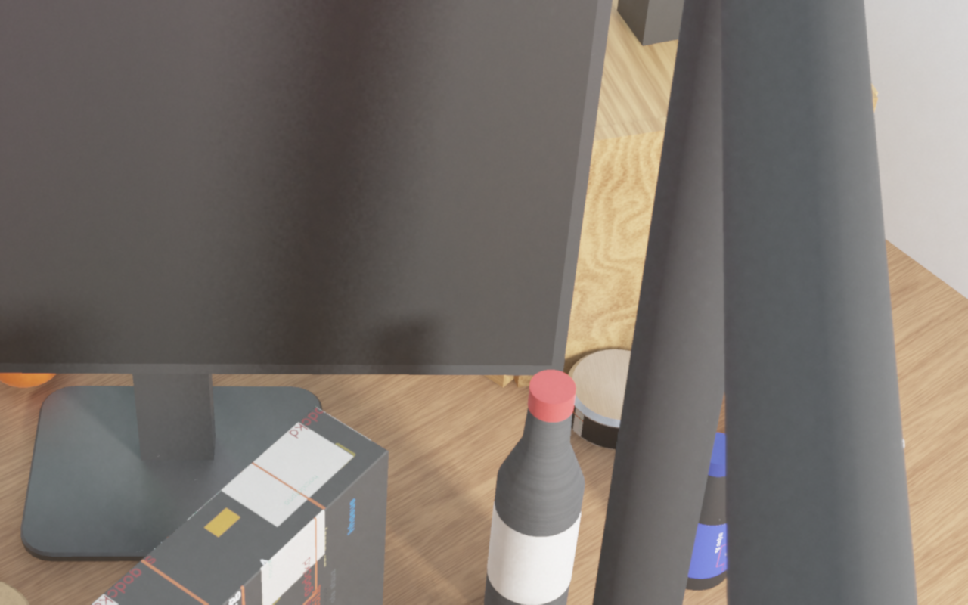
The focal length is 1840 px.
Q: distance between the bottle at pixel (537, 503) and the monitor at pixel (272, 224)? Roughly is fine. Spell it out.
twenty-six centimetres
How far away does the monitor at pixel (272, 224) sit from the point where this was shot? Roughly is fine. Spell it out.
one hundred twenty-three centimetres
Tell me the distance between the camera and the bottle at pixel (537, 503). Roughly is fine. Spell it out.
one hundred twenty-two centimetres
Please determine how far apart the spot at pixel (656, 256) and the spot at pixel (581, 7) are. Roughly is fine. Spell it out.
twenty-five centimetres
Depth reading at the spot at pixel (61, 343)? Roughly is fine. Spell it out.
one hundred thirty centimetres
